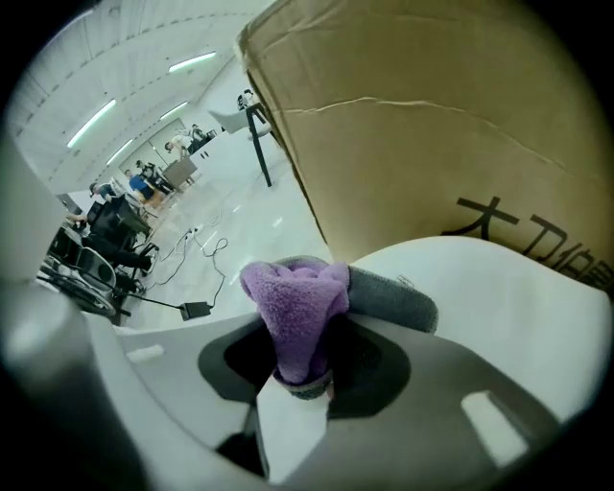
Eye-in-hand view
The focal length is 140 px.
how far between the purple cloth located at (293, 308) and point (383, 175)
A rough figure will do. 15 centimetres
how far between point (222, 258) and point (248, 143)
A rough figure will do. 131 centimetres
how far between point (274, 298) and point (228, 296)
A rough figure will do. 83 centimetres
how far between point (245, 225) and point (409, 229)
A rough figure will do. 104 centimetres
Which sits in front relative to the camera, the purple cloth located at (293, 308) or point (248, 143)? the purple cloth located at (293, 308)
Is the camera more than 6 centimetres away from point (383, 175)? yes
